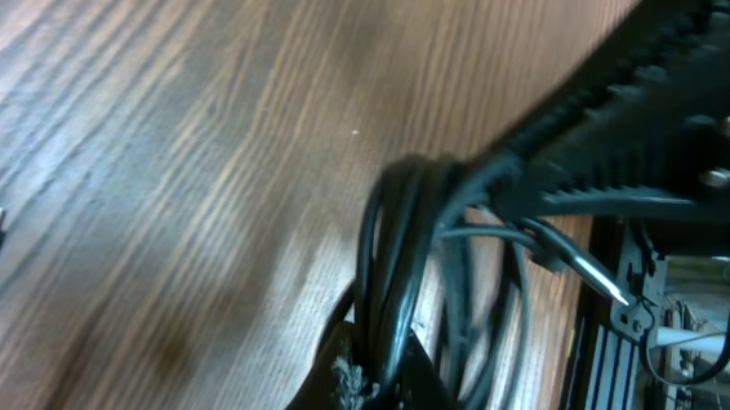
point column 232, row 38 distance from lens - 197 mm
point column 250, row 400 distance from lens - 190 mm
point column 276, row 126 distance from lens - 204 mm
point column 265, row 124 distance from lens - 202 mm
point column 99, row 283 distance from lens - 164 mm
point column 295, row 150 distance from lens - 209 mm
